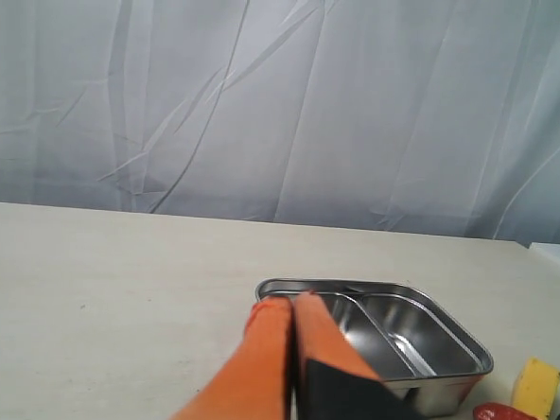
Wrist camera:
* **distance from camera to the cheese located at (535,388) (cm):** 45.8
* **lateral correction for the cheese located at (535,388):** right
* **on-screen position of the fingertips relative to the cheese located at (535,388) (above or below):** above
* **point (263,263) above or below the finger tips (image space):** above
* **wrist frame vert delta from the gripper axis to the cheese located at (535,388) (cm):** down: 25.5
